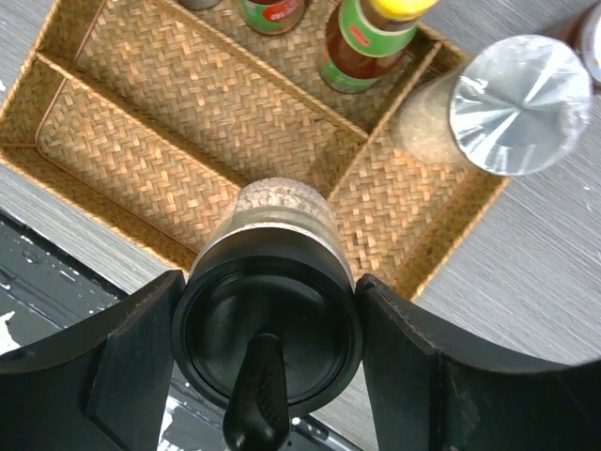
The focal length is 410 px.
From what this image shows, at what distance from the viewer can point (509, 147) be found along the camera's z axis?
0.697ft

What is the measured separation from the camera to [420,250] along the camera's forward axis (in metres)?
0.372

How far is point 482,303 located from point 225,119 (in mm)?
294

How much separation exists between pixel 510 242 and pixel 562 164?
0.080 m

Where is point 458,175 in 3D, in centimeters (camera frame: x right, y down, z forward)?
(13.9, -4.4, 36.9)

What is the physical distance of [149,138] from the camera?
0.360 m

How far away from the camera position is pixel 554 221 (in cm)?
38.0

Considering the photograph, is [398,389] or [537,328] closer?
[398,389]

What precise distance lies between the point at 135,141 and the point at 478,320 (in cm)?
36.3

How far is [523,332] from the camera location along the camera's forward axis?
400 millimetres

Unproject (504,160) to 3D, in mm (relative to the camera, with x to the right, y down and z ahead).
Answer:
(104, -33, 214)

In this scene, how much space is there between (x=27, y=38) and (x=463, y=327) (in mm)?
481

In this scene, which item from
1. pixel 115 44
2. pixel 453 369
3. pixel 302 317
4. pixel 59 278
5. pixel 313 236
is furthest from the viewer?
pixel 59 278

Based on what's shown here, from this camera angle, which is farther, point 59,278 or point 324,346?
point 59,278

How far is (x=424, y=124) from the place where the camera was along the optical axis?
0.861 feet

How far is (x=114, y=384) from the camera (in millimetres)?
81

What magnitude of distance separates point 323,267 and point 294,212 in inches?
1.73

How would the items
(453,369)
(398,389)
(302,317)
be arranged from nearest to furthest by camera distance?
(453,369) < (398,389) < (302,317)

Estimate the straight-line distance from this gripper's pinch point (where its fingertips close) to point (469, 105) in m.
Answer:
0.138

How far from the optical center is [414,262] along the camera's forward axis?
0.369 metres

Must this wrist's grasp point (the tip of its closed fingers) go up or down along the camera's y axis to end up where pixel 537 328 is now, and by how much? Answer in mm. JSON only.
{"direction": "down", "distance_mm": 79}

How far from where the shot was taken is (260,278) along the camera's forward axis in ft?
0.399

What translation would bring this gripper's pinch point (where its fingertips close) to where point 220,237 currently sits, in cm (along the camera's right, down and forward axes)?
(-1.7, -1.6, 0.1)

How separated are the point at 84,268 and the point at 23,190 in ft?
0.307

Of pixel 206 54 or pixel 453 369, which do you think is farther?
pixel 206 54

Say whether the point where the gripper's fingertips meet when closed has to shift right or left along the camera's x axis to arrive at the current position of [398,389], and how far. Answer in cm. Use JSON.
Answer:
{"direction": "right", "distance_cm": 3.6}

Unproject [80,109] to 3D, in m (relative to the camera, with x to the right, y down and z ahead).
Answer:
(-0.199, -0.105, 0.354)
